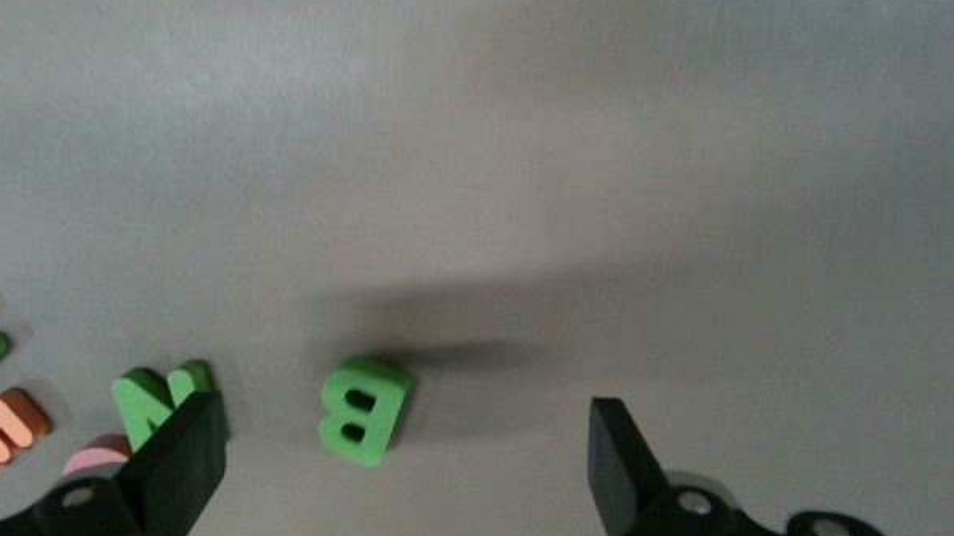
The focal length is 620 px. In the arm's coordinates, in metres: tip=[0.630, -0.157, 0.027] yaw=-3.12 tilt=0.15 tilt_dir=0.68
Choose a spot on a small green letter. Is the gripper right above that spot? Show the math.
Small green letter: at (365, 392)
Going straight down, the gripper lands at: (426, 370)
Gap right in the picture ≈ -0.019 m
Gap up in the picture ≈ -0.008 m
Picture right, in the arm's axes = (cos(yaw), sin(yaw)) = (cos(-3.12), sin(-3.12)) = (-1.000, -0.022)
Picture up, in the arm's axes = (-sin(yaw), cos(yaw)) = (0.022, -1.000)
Move = gap right × picture right + gap up × picture up = -0.019 × (-1.000, -0.022) + (-0.008) × (0.022, -1.000) = (0.019, 0.008) m
New position = tip + move = (0.630, -0.157) + (0.019, 0.008) = (0.649, -0.149) m
Length of the move = √(0.019² + 0.008²) = 0.021 m
Lined up (within 0.02 m)? 0.021 ≥ 0.02, so no
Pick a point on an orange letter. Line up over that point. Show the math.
Orange letter: at (10, 421)
Going straight down, the gripper lands at: (426, 370)
Gap right in the picture ≈ -0.143 m
Gap up in the picture ≈ -0.021 m
Picture right, in the arm's axes = (cos(yaw), sin(yaw)) = (cos(-3.12), sin(-3.12)) = (-1.000, -0.022)
Picture up, in the arm's axes = (-sin(yaw), cos(yaw)) = (0.022, -1.000)
Move = gap right × picture right + gap up × picture up = -0.143 × (-1.000, -0.022) + (-0.021) × (0.022, -1.000) = (0.143, 0.024) m
New position = tip + move = (0.630, -0.157) + (0.143, 0.024) = (0.773, -0.133) m
Length of the move = √(0.143² + 0.024²) = 0.145 m
Already lined up (within 0.02 m)? 0.145 ≥ 0.02, so no
